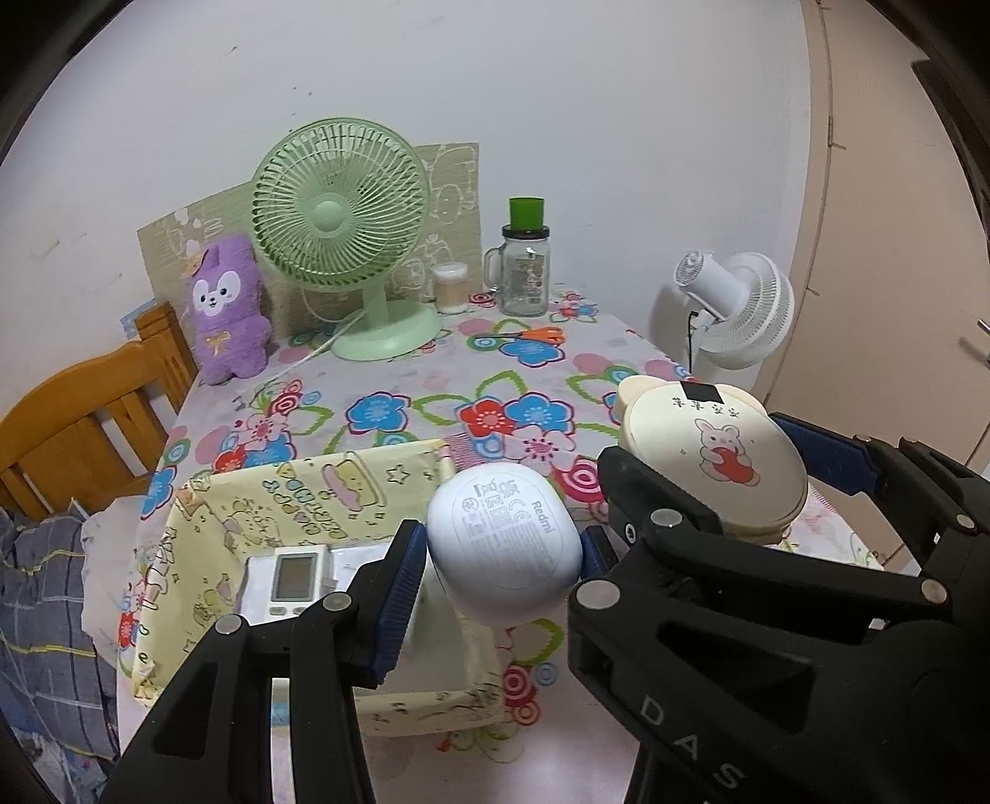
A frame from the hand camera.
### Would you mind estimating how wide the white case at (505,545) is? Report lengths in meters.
0.043 m.

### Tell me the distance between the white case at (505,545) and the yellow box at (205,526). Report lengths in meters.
0.232 m.

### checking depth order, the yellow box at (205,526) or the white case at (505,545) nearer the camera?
The white case.

